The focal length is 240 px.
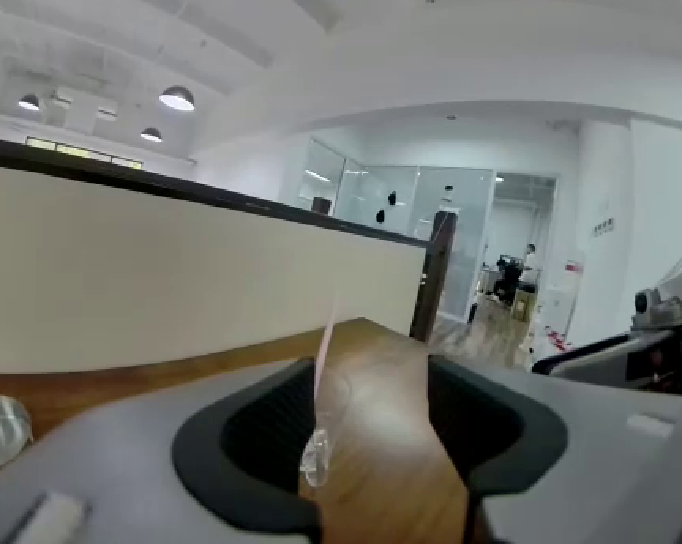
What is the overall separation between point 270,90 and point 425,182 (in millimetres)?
2974

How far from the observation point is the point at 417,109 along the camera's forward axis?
1775 mm

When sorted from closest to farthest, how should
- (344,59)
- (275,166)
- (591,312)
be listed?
(591,312) → (344,59) → (275,166)

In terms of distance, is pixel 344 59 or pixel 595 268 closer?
pixel 595 268

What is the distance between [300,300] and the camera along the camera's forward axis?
55.3 centimetres

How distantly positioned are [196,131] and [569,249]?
6.689 metres

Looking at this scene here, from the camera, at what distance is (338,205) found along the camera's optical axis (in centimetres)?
432.7

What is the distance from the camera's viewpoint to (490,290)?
3998mm

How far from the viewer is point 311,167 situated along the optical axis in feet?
12.432

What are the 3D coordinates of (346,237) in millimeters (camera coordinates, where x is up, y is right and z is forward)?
(92, 14, 630)

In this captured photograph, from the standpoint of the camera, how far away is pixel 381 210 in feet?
13.623

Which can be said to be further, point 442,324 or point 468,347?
point 442,324

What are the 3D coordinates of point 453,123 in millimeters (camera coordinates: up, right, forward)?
(2404, 1771, 3114)

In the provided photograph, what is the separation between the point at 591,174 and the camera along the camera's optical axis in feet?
5.153

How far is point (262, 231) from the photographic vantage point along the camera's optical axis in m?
0.445

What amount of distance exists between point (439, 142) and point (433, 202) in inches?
40.46

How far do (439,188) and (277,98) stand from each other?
9.598 ft

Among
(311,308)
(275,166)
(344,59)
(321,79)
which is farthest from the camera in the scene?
(275,166)

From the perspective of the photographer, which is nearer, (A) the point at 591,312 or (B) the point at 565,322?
(A) the point at 591,312

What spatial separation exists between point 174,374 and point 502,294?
4817 millimetres

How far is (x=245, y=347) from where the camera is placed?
0.460 meters

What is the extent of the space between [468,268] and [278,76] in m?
4.264

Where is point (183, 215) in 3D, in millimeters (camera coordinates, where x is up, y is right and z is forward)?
(80, -242, 334)
